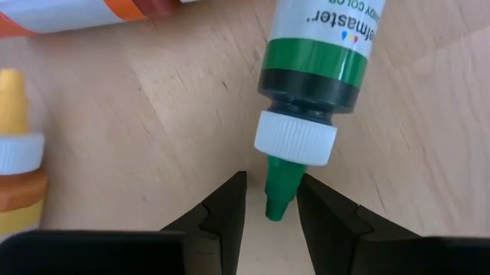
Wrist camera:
A speaker who always confuses left and right asks for 'the left one' of the yellow-orange bottle at pixel (15, 153) and the green food-colouring bottle at pixel (318, 46) in this picture. Which do they actually want, the green food-colouring bottle at pixel (318, 46) or the yellow-orange bottle at pixel (15, 153)?
a. the green food-colouring bottle b. the yellow-orange bottle
a
Starting your eye at the green food-colouring bottle at pixel (318, 46) in the image and moving it to the yellow-orange bottle at pixel (15, 153), does your gaze move left or right?
a. left b. right
a
If this image were a map with north pointing up, which of the yellow-orange bottle at pixel (15, 153) or the green food-colouring bottle at pixel (318, 46) would lie further north?
a. the green food-colouring bottle b. the yellow-orange bottle
a
